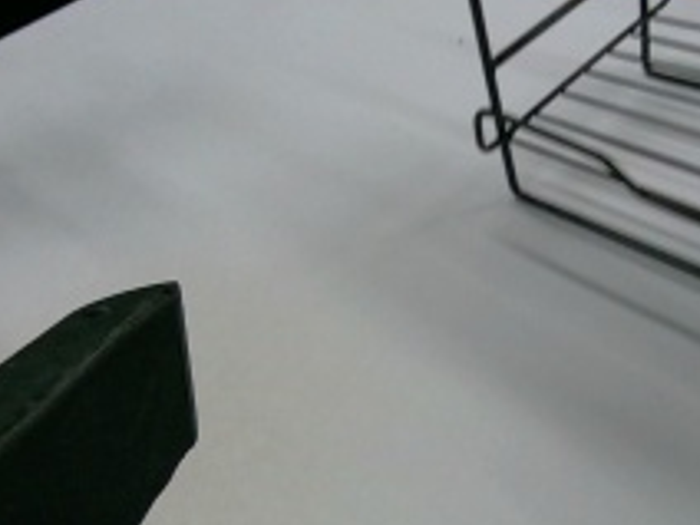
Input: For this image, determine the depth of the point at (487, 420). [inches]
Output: roughly 9.3 inches
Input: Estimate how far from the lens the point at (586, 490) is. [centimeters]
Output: roughly 20.8 centimeters
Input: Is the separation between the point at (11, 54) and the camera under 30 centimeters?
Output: no
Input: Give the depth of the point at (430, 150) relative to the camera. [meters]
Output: roughly 0.348 meters
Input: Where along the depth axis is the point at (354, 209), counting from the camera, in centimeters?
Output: roughly 33.4 centimeters
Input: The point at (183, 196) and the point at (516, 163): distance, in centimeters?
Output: roughly 16.9 centimeters
